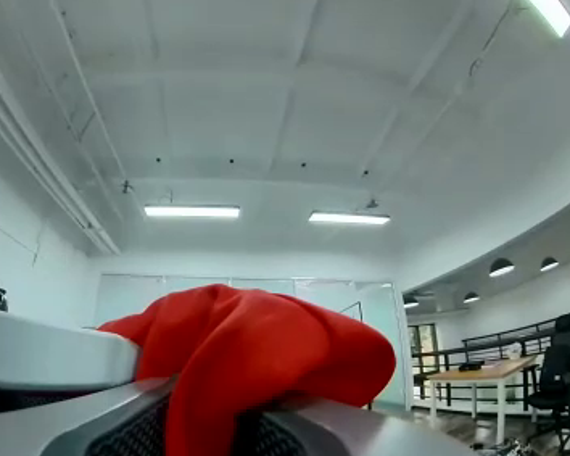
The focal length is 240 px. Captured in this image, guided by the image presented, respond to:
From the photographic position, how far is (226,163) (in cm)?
346.8

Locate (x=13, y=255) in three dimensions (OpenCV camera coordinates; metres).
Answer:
(-2.745, 0.224, 1.471)

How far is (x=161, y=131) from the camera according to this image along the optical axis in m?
2.76

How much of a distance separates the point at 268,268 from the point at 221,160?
6.368 ft

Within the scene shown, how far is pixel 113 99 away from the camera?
219.5 cm

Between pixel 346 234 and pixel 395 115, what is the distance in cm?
240.2

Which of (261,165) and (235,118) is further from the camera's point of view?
(261,165)

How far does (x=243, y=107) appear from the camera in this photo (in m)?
2.77

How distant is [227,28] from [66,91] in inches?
75.35

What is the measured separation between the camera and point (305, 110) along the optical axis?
297.0 centimetres

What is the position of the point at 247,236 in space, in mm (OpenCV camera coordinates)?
(-659, 139, 4327)

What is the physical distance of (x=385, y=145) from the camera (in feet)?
11.83

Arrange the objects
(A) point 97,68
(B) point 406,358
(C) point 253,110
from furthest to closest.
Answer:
(B) point 406,358 → (C) point 253,110 → (A) point 97,68

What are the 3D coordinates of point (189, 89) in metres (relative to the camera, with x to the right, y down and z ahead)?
(-0.959, -1.582, 2.406)

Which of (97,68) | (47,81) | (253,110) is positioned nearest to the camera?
(47,81)

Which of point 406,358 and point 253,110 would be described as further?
point 406,358

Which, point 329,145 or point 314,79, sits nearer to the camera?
point 314,79

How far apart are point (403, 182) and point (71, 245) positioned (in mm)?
5426

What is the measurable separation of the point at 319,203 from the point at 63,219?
4.08 meters

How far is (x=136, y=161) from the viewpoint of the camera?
119.68 inches

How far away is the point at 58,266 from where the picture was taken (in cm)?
229.7

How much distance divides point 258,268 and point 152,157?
2.47 metres

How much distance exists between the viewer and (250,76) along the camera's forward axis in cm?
242.7
